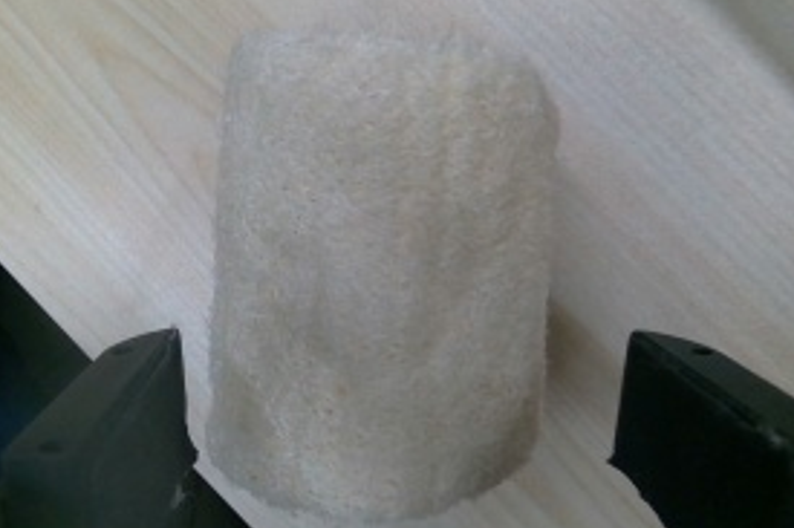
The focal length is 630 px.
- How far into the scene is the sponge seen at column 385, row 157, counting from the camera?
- Roughly 9.3 cm.
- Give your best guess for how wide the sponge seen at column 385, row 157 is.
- It measures about 5.7 cm.
